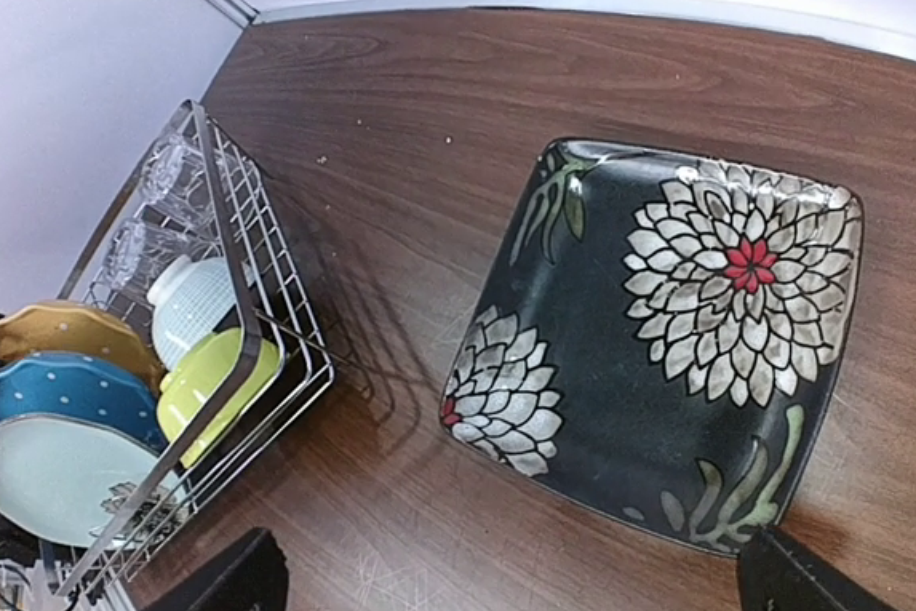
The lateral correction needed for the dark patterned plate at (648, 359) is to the right.
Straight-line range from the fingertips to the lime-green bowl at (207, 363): 27.9 cm.
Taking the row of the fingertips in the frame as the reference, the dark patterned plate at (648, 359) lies above it.
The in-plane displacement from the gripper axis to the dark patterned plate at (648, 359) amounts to 7.2 cm to the right and 6.0 cm down.
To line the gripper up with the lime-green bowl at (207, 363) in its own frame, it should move 18.7 cm to the left and 8.1 cm down.
